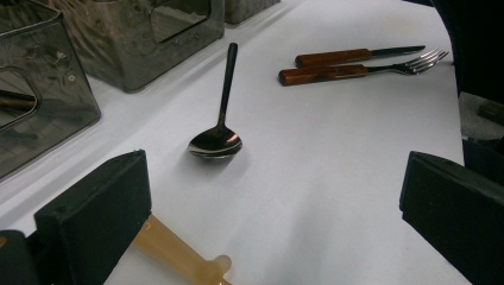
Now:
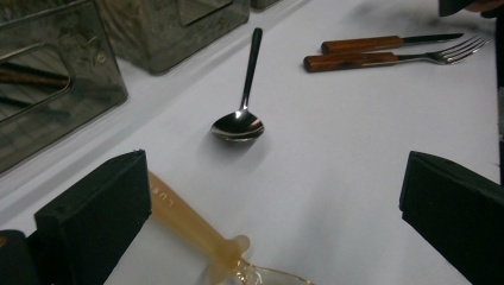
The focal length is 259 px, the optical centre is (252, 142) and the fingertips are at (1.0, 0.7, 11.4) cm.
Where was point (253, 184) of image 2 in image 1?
[233, 201]
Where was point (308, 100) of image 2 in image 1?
[284, 113]
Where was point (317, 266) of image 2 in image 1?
[305, 282]
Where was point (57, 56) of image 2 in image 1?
[21, 77]
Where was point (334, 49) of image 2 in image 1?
[308, 62]
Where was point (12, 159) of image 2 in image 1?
out of view
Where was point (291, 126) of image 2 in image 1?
[269, 140]
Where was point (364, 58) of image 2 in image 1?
[336, 71]
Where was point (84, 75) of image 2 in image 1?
[54, 95]
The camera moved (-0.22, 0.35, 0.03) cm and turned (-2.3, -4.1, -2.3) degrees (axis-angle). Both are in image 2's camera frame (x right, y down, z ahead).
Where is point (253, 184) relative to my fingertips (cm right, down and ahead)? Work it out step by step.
Match in image 1: (233, 201)
Lens distortion: small
Without the rotation = (233, 201) rotated by (2.3, 4.1, 2.3) degrees = (250, 190)
Disparity in y = 190 - 184 = 6 px, too small to triangulate
Estimated depth ~ 16.2 cm
Right of the camera = (x - centre x) * depth / focal length = (253 - 252) * 16.2 / 259 = 0.1 cm
Down from the camera = (y - centre y) * depth / focal length = (184 - 142) * 16.2 / 259 = 2.6 cm
From the fingertips = (right, down, depth) - fingertips = (0.1, 2.6, 16.2) - (1.0, 0.7, 11.4) = (-0.9, 1.9, 4.8) cm
Between the fingers? no
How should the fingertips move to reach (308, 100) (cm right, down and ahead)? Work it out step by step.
Match in image 1: (284, 113)
Lens distortion: small
Without the rotation = (284, 113) rotated by (2.3, 4.1, 2.3) degrees = (305, 104)
Disparity in y = 104 - 100 = 4 px, too small to triangulate
Estimated depth ~ 21.9 cm
Right of the camera = (x - centre x) * depth / focal length = (308 - 252) * 21.9 / 259 = 4.7 cm
Down from the camera = (y - centre y) * depth / focal length = (100 - 142) * 21.9 / 259 = -3.6 cm
From the fingertips = (right, down, depth) - fingertips = (4.7, -3.6, 21.9) - (1.0, 0.7, 11.4) = (3.7, -4.3, 10.5) cm
Between the fingers? no
